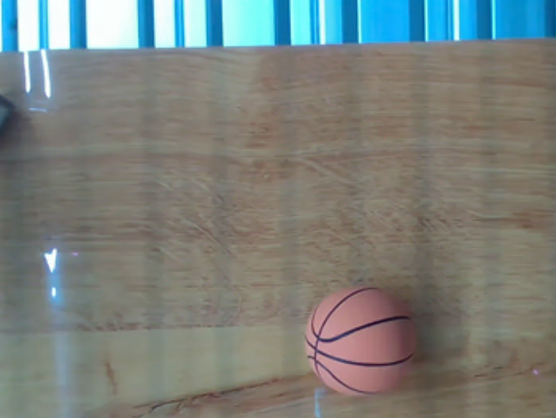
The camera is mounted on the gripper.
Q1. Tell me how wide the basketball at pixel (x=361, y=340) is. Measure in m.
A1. 0.058 metres or so.

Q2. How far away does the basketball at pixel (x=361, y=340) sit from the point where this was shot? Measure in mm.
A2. I'd estimate 366 millimetres.

